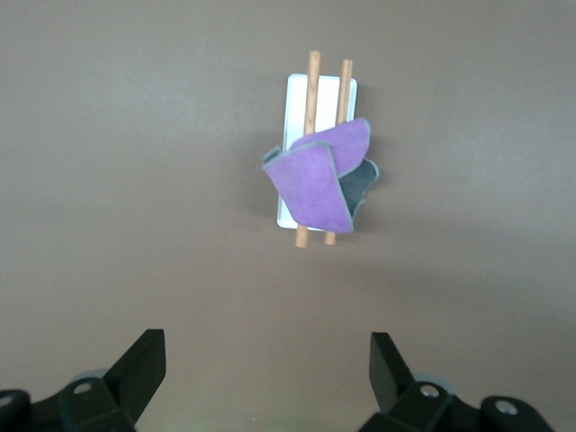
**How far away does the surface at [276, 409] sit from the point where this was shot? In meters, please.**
0.643 m

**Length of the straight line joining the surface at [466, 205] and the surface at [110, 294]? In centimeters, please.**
63.1 cm

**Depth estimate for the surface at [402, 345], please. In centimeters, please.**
61.5 cm

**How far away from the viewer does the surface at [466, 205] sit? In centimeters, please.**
57.1 cm

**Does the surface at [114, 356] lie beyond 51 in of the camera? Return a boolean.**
false

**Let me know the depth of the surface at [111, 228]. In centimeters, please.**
59.4 cm

